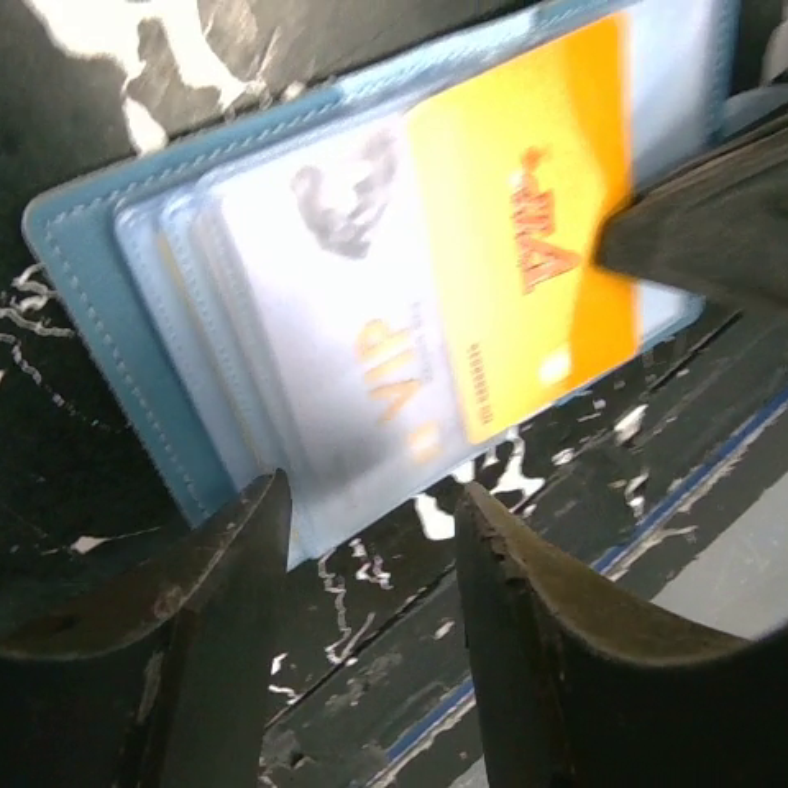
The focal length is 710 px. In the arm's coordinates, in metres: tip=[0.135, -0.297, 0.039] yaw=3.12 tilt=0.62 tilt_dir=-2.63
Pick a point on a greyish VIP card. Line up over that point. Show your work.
Greyish VIP card: at (352, 345)
Where the gripper would land: (339, 456)
Offset right in the image ≈ 0.003 m
Offset up in the image ≈ 0.027 m
Image right, in the arm's axes = (cos(yaw), sin(yaw)) = (cos(3.12), sin(3.12)) = (-1.000, 0.022)
Image up, in the arm's axes = (-sin(yaw), cos(yaw)) = (-0.022, -1.000)
Move = offset right × image right + offset up × image up = 0.003 × (-1.000, 0.022) + 0.027 × (-0.022, -1.000) = (-0.004, -0.027) m
Goal = tip + move = (0.135, -0.297) + (-0.004, -0.027) = (0.131, -0.324) m
Length of the move = √((-0.004)² + (-0.027)²) = 0.027 m
Lined up before the move (within 0.02 m)? 0.027 ≥ 0.02, so no
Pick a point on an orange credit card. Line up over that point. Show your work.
Orange credit card: at (516, 230)
Where the gripper would land: (339, 456)
Offset right in the image ≈ 0.044 m
Offset up in the image ≈ 0.044 m
Image right, in the arm's axes = (cos(yaw), sin(yaw)) = (cos(3.12), sin(3.12)) = (-1.000, 0.022)
Image up, in the arm's axes = (-sin(yaw), cos(yaw)) = (-0.022, -1.000)
Move = offset right × image right + offset up × image up = 0.044 × (-1.000, 0.022) + 0.044 × (-0.022, -1.000) = (-0.045, -0.043) m
Goal = tip + move = (0.135, -0.297) + (-0.045, -0.043) = (0.090, -0.340) m
Length of the move = √((-0.045)² + (-0.043)²) = 0.062 m
Lined up before the move (within 0.02 m)? 0.062 ≥ 0.02, so no
